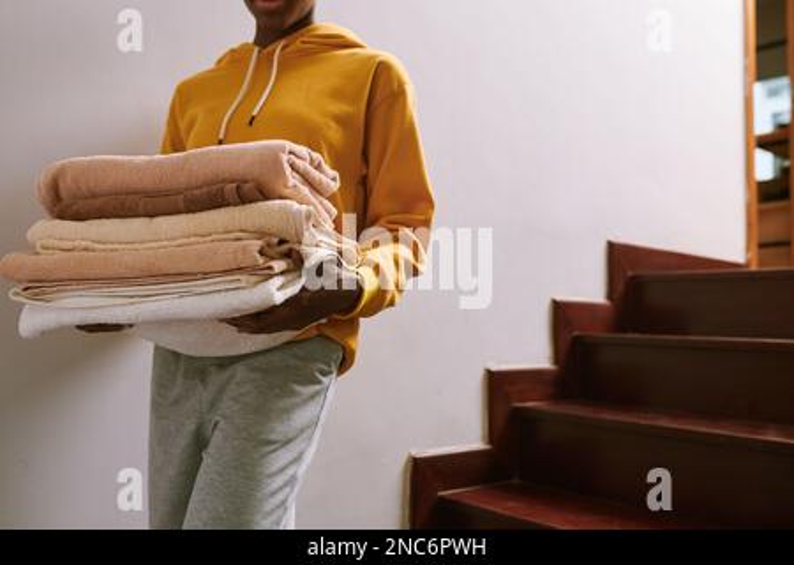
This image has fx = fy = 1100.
From end to end, how long is the hoodie sleeve cuff, in feet? Reply in plain English. Maybe 0.3 feet.
Quick question, how long is the folded brown towel at (191,179), in feet? Reply in plain English. It's about 1.6 feet long.
Hey, how wide's the yellow hoodie, in feet? Reply in plain English. 1.7 feet or so.
How long is the folded beige towel at (191,228), measured along its longest visible side, in feet? Reply in plain English. I'd guess 1.7 feet.
How long is the folded white towel at (175,308), as best you can tell, in feet? Reply in plain English. Probably 1.7 feet.
